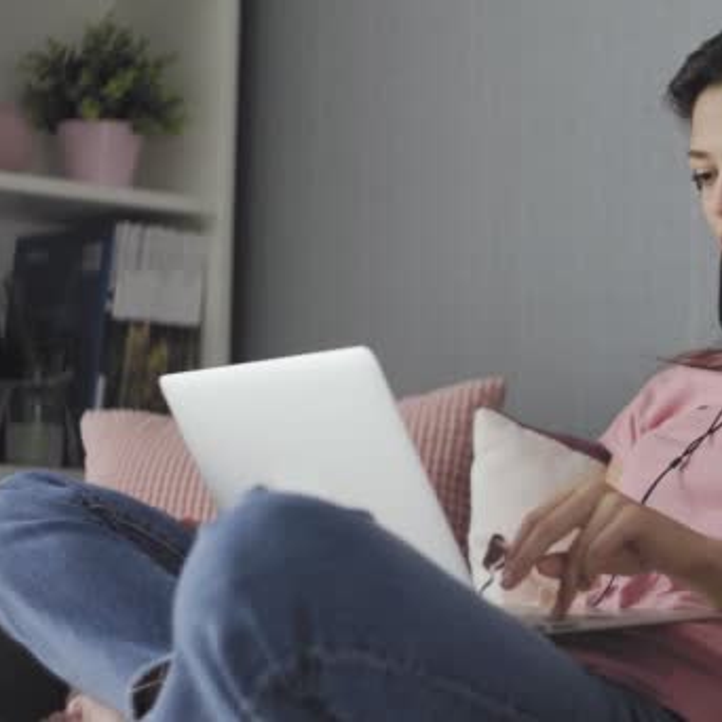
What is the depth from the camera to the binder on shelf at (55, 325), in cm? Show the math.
Edge pixels: (84, 224), (71, 428)
Real span across the view: about 32.1 cm
Span in pixels = sqrt((84 - 71)^2 + (428 - 224)^2) = 204 px
Focal length: about 1830 px
Distance = focal length * real span / span in pixels = 1830 * 32.1 / 204 = 288.0 cm
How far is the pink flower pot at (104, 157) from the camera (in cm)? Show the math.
Edge pixels: (59, 142), (142, 142)
Real span across the view: about 13.2 cm
Span in pixels = 142 - 59 = 83 px
Distance = focal length * real span / span in pixels = 1830 * 13.2 / 83 = 291.0 cm
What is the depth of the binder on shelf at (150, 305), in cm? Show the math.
Edge pixels: (162, 225), (144, 410)
Real span across the view: about 29.3 cm
Span in pixels = sqrt((162 - 144)^2 + (410 - 225)^2) = 186 px
Distance = focal length * real span / span in pixels = 1830 * 29.3 / 186 = 288.3 cm
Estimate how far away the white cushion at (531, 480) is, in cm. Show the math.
Edge pixels: (519, 424), (521, 612)
Real span across the view: about 19.4 cm
Span in pixels = sqrt((521 - 519)^2 + (612 - 424)^2) = 188 px
Distance = focal length * real span / span in pixels = 1830 * 19.4 / 188 = 188.8 cm
